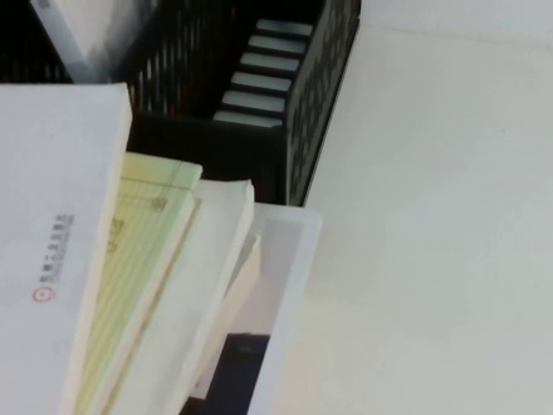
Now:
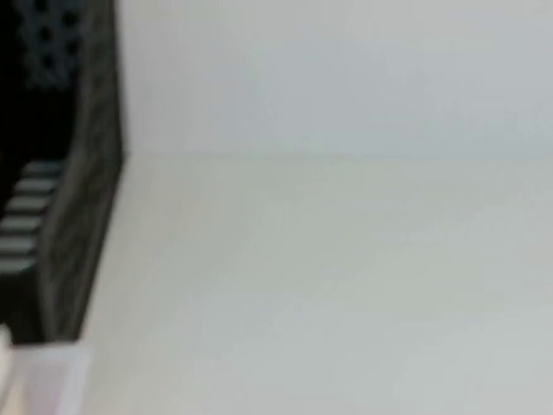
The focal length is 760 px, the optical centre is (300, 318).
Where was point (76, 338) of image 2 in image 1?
[299, 202]
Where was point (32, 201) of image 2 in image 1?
[264, 61]
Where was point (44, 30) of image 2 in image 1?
out of view
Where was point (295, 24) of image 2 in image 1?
out of view
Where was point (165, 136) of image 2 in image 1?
[401, 5]
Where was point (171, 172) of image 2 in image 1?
[402, 45]
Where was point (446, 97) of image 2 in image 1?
out of view
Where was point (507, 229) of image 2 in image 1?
out of view
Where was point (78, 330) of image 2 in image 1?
[301, 194]
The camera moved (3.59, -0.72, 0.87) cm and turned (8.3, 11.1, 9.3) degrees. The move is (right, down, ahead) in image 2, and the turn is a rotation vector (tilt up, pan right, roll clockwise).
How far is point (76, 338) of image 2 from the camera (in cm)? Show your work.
In image 1: (299, 202)
Lens distortion: small
Corrected for the turn = (299, 202) rotated by (-8.3, -11.1, -9.3) degrees = (141, 325)
Disparity in x = 141 − 76 = 65 px
Pixels from centre = 141 − 300 = -159 px
Depth = (focal length × move right − pixels from centre × move ahead) / disparity = (760 × 3.59 − (-159) × 0.87) / 65 = (2728.4 − (-138.33)) / 65 = 2866.73 / 65 = 44.1 cm
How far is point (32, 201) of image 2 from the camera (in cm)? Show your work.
In image 1: (264, 61)
Lens distortion: small
Corrected for the turn = (264, 61) rotated by (-8.3, -11.1, -9.3) degrees = (85, 193)
Disparity in x = 85 − 32 = 53 px
Pixels from centre = 85 − 300 = -215 px
Depth = (focal length × move right − pixels from centre × move ahead) / disparity = (760 × 3.59 − (-215) × 0.87) / 53 = (2728.4 − (-187.05)) / 53 = 2915.45 / 53 = 55.0 cm
